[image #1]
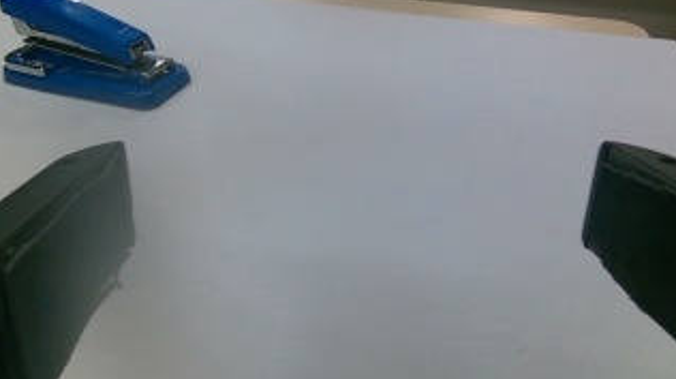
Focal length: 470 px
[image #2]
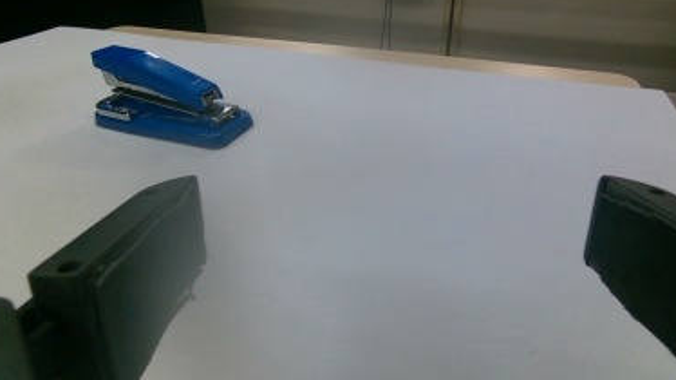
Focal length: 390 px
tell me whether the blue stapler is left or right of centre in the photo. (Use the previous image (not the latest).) Left
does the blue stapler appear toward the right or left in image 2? Left
